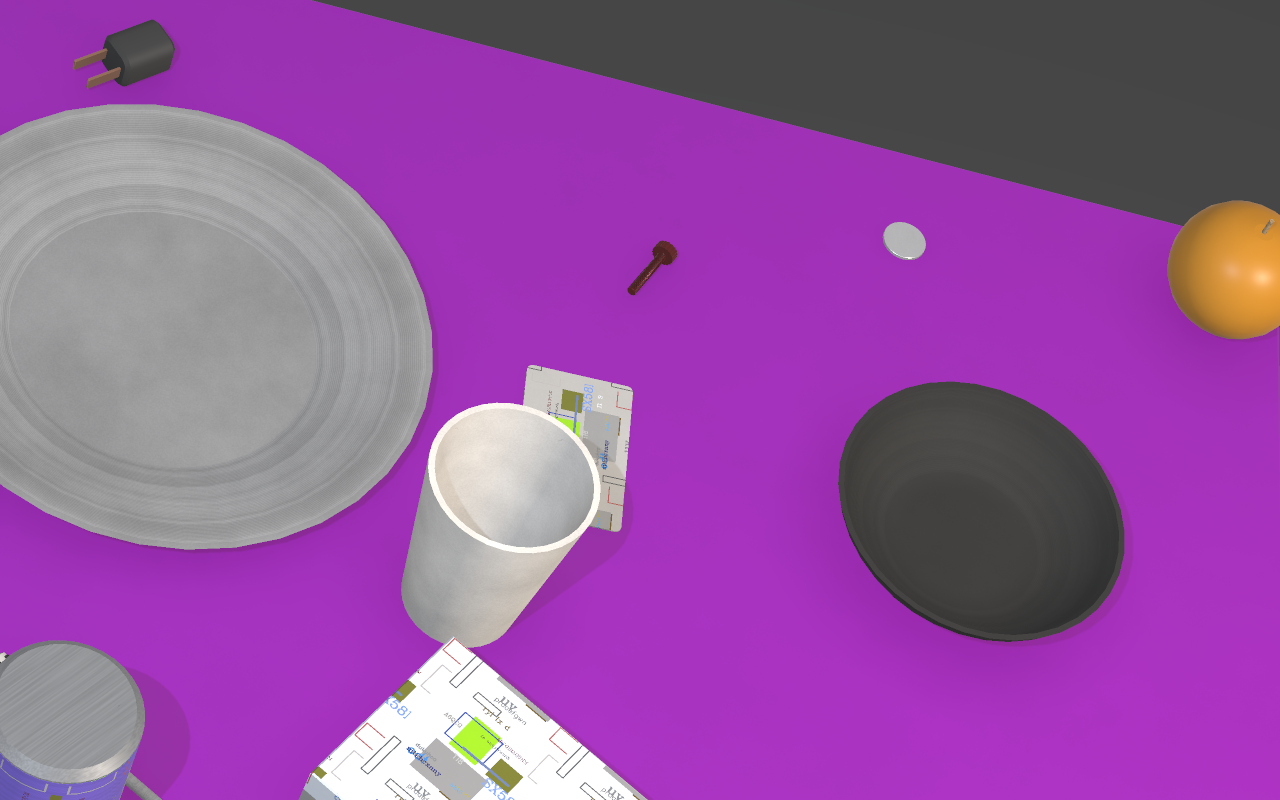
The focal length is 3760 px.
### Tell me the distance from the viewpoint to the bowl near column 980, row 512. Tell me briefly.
Somewhere near 1.86 meters.

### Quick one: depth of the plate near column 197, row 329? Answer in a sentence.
Its depth is about 1.79 meters.

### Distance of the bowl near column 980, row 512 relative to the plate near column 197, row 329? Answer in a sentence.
That's roughly 0.40 meters.

